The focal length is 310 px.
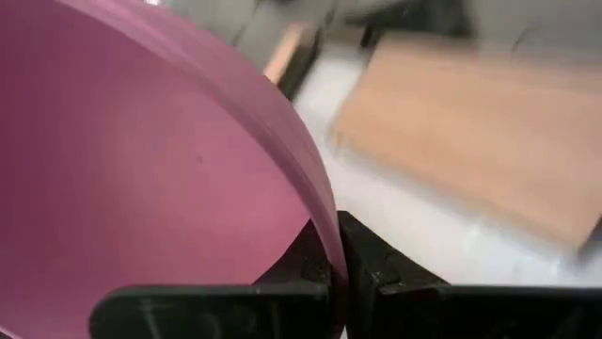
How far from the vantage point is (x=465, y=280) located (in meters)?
0.41

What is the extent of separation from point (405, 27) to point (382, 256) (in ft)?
2.23

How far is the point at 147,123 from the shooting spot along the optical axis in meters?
0.12

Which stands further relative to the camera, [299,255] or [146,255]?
[146,255]

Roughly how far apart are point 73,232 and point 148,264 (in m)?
0.04

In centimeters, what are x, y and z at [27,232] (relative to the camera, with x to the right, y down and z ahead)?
(-11.5, 2.5, 12.7)

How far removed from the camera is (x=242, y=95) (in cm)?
6.5

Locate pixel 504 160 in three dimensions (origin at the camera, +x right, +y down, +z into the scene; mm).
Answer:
(259, -14, 390)

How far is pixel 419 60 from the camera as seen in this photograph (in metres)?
0.53

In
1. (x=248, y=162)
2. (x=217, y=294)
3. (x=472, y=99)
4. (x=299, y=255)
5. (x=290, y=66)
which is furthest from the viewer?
(x=290, y=66)

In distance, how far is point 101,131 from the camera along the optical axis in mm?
123

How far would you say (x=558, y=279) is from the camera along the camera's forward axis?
357 mm

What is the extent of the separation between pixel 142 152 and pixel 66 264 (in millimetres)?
61

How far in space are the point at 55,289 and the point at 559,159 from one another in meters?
0.47

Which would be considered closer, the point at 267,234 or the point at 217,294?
the point at 217,294

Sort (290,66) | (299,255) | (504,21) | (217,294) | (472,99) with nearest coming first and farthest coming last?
1. (217,294)
2. (299,255)
3. (472,99)
4. (504,21)
5. (290,66)

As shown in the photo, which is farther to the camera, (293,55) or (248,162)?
(293,55)

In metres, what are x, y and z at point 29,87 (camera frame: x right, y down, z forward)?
(-0.098, -0.030, 0.109)

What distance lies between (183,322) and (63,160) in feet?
0.41

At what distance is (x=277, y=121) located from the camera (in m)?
0.07

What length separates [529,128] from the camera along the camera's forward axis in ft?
1.26

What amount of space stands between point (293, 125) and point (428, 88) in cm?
46.9

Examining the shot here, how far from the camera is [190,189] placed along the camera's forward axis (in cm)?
13.3
